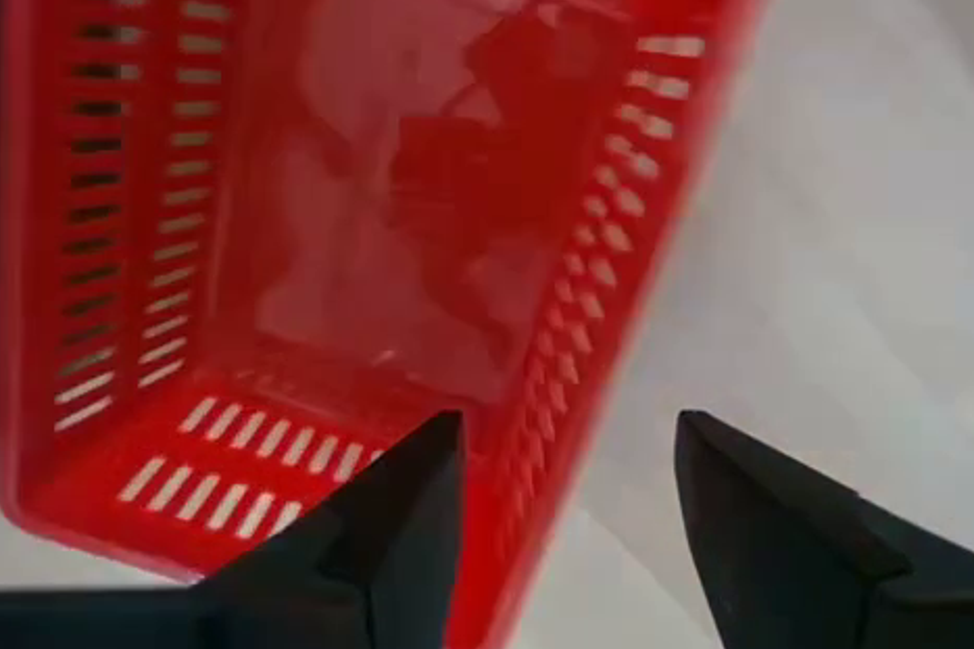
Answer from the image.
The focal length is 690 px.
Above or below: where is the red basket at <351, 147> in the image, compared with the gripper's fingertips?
Above
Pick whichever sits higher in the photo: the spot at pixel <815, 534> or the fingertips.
The fingertips
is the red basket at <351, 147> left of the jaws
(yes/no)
Yes
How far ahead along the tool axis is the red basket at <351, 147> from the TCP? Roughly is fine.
About 3 in
